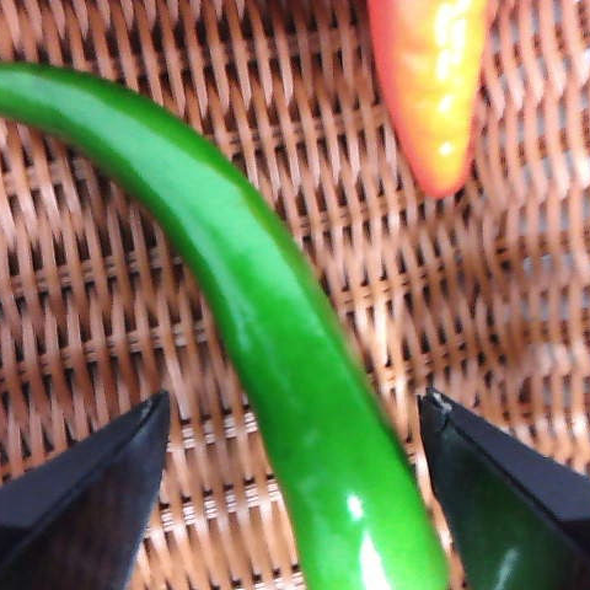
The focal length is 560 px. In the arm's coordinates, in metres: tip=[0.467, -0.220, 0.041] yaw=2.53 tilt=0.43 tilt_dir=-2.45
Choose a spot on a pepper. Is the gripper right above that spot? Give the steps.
Pepper: pixel (264, 320)
Spot straight below the gripper: (296, 408)
Gap right in the image ≈ -0.009 m
Gap up in the image ≈ 0.021 m
Image right, in the arm's axes = (cos(yaw), sin(yaw)) = (cos(2.53), sin(2.53)) = (-0.819, 0.574)
Image up, in the arm's axes = (-sin(yaw), cos(yaw)) = (-0.574, -0.819)
Move = gap right × image right + gap up × image up = -0.009 × (-0.819, 0.574) + 0.021 × (-0.574, -0.819) = (-0.005, -0.022) m
Goal = tip + move = (0.467, -0.220) + (-0.005, -0.022) = (0.462, -0.242) m
Length of the move = √((-0.005)² + (-0.022)²) = 0.023 m
Lined up (within 0.02 m)? 0.023 ≥ 0.02, so no
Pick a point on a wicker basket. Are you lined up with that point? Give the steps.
Wicker basket: pixel (583, 309)
Spot straight below the gripper: (296, 408)
Gap right in the image ≈ 0.066 m
Gap up in the image ≈ 0.023 m
Image right, in the arm's axes = (cos(yaw), sin(yaw)) = (cos(2.53), sin(2.53)) = (-0.819, 0.574)
Image up, in the arm's axes = (-sin(yaw), cos(yaw)) = (-0.574, -0.819)
Move = gap right × image right + gap up × image up = 0.066 × (-0.819, 0.574) + 0.023 × (-0.574, -0.819) = (-0.067, 0.019) m
Goal = tip + move = (0.467, -0.220) + (-0.067, 0.019) = (0.400, -0.201) m
Length of the move = √((-0.067)² + 0.019²) = 0.070 m
Lined up (within 0.02 m)? 0.070 ≥ 0.02, so no
